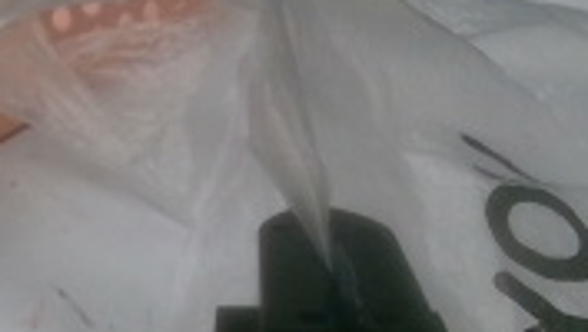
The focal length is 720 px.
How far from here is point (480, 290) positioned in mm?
210

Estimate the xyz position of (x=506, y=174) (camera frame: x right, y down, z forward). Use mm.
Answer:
(70, 3, 242)

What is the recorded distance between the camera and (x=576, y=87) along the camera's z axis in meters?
0.28

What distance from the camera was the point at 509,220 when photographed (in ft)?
0.76

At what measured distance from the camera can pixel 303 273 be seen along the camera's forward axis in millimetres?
92

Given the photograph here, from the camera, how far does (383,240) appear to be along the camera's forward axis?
100mm

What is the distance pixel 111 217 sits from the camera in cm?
25.1

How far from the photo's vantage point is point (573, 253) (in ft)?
0.73

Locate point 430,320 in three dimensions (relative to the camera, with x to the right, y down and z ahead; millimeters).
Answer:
(15, 17, 80)

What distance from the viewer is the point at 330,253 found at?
9.7 centimetres

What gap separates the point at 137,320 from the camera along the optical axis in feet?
0.70
